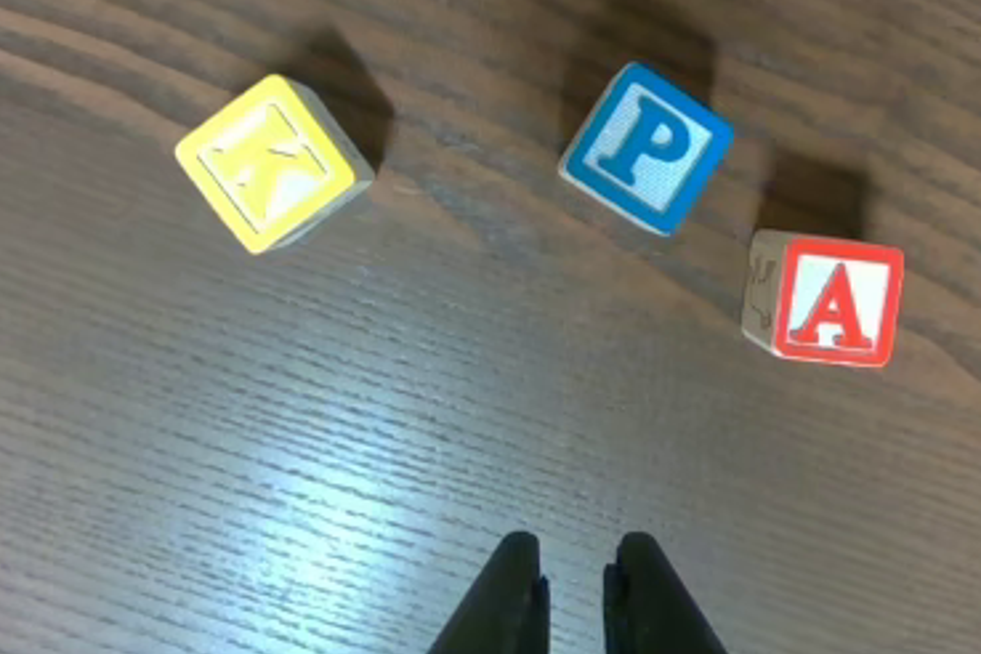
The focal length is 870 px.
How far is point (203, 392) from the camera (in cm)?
22.8
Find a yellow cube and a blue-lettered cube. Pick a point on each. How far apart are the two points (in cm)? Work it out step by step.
Yellow cube: pixel (277, 168), depth ≈ 19.3 cm
Blue-lettered cube: pixel (650, 147), depth ≈ 19.9 cm
Difference across the image ≈ 8.4 cm
Depth difference = 19.9 - 19.3 = 0.6 cm
Distance = sqrt(difference across the image^2 + depth difference^2) = sqrt(8.4^2 + 0.6^2) = 8.4 cm
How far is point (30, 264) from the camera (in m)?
0.221
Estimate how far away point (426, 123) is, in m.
0.224
